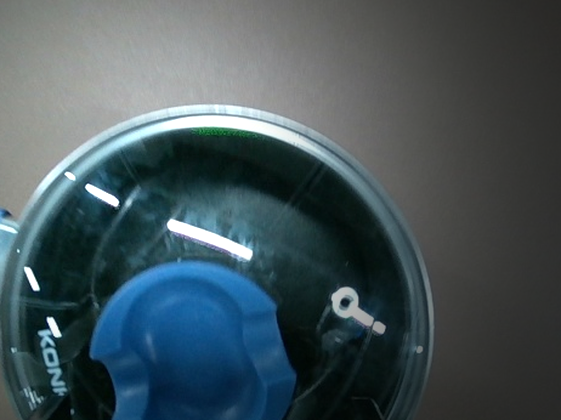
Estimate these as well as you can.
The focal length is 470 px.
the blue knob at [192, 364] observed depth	150 millimeters
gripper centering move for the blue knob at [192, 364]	5 millimeters left / 20 millimeters up
